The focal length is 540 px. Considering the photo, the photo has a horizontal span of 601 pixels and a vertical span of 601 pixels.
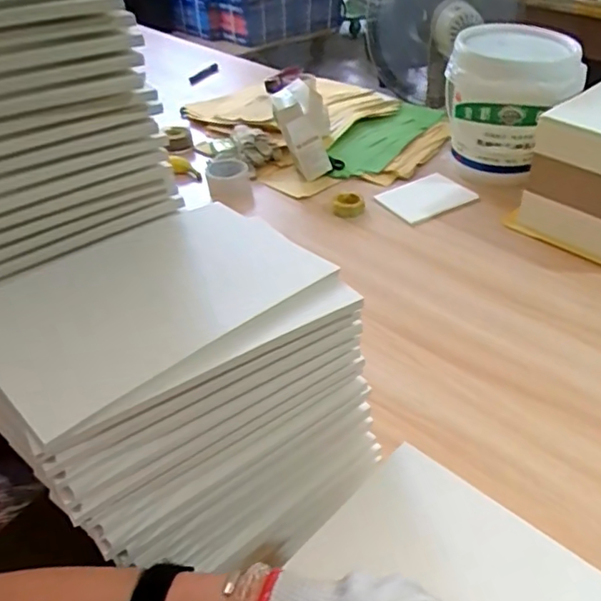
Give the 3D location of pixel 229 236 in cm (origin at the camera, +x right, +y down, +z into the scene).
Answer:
(-7.1, -6.3, 59.3)

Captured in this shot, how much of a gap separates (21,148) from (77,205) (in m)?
0.065

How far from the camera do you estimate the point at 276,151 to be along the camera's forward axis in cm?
131.5

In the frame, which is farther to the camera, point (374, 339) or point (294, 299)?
point (374, 339)

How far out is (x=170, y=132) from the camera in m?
1.440

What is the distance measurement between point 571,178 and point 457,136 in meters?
0.333

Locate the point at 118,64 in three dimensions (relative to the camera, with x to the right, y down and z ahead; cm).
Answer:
(-15.5, -20.2, 52.9)

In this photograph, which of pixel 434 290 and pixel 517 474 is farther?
pixel 434 290

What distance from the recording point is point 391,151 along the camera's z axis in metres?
1.323

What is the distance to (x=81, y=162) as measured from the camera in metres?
0.549

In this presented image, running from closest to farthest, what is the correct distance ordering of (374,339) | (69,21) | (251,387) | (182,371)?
1. (182,371)
2. (251,387)
3. (69,21)
4. (374,339)

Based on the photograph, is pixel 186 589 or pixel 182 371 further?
pixel 182 371

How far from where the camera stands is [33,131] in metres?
0.518

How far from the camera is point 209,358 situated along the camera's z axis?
0.403m

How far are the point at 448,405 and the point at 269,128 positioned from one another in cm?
94.4

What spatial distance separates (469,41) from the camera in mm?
1183

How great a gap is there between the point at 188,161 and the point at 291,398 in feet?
3.276

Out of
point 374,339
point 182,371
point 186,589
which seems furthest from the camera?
point 374,339

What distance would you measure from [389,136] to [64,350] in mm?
1007

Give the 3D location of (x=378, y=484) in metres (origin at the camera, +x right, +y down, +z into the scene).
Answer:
(0.065, 0.154, 0.435)

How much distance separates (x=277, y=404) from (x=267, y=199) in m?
0.819

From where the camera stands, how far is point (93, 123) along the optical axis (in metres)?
0.537

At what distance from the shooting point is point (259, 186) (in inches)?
49.89
